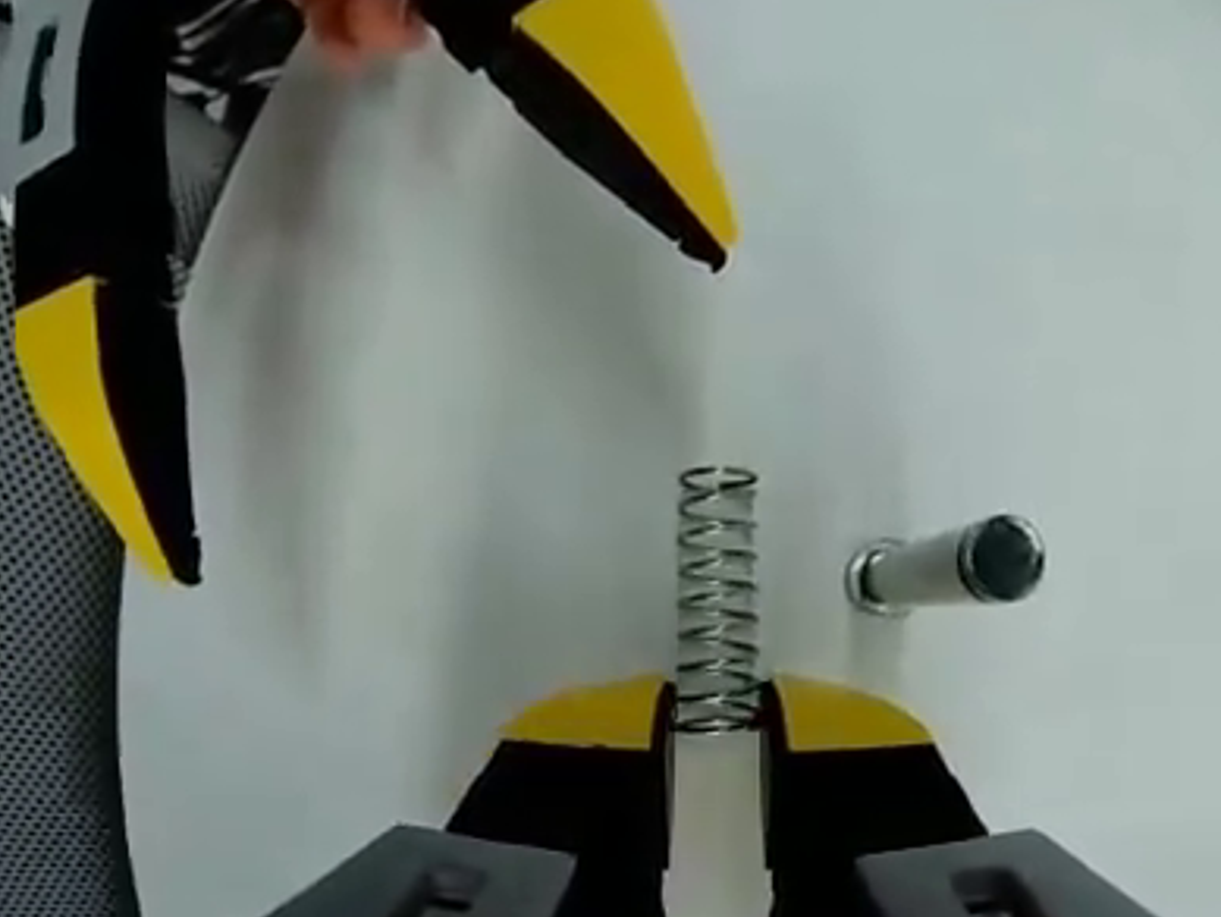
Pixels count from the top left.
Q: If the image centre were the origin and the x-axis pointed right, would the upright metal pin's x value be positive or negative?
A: positive
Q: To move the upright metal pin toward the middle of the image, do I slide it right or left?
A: left
